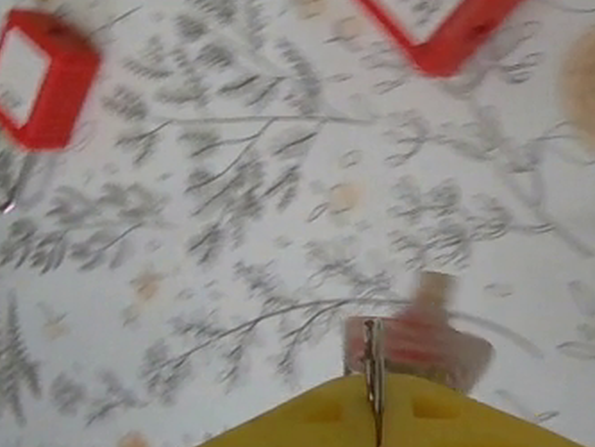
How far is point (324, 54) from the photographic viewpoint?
0.225m

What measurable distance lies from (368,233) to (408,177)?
23 mm

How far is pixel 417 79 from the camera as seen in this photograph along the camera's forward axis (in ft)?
0.680

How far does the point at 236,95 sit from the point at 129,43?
0.057 m

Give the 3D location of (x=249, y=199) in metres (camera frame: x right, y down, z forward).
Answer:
(-0.017, -0.009, 0.250)

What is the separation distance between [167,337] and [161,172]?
2.49 inches

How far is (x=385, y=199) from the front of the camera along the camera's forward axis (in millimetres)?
219

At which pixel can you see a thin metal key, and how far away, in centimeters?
[372, 369], 9.1 centimeters

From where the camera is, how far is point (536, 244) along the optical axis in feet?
0.635

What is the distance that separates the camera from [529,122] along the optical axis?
0.622ft

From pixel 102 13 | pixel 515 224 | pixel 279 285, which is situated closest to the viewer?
pixel 515 224

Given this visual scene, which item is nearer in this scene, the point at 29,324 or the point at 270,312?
the point at 270,312

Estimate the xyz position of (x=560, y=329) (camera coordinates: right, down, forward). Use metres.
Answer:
(0.074, 0.030, 0.193)

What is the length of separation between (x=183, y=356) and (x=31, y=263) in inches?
3.66

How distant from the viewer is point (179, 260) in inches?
10.72

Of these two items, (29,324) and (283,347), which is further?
(29,324)

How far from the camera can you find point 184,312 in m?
0.274

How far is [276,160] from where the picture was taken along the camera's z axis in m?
0.241
